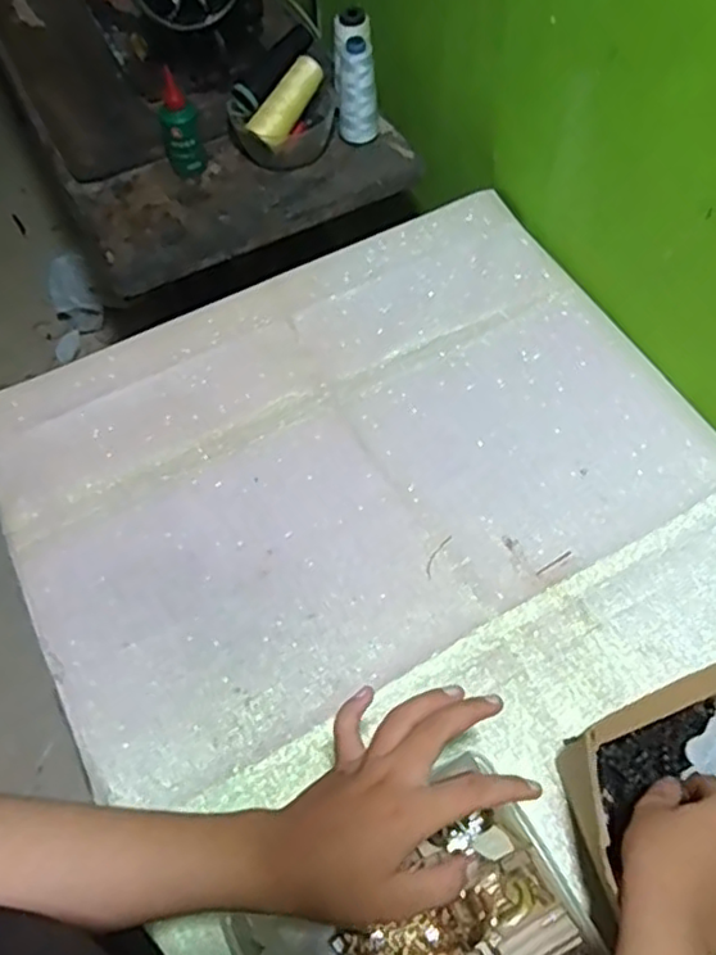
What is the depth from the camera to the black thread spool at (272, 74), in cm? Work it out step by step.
Edge pixels: (305, 27), (239, 104)
Physical span across the view ≈ 11.4 cm
Span in the image = √((305 − 239)² + (104 − 27)²) = 101 px
Focal length ≈ 760 px
Distance from the camera = focal length × physical span ÷ span in the image = 760 × 11.4 ÷ 101 = 85.8 cm
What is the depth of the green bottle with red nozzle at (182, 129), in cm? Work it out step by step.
Edge pixels: (165, 66), (191, 177)
Physical span across the view ≈ 12.8 cm
Span in the image = √((191 − 165)² + (177 − 66)²) = 114 px
Distance from the camera = focal length × physical span ÷ span in the image = 760 × 12.8 ÷ 114 = 85.3 cm
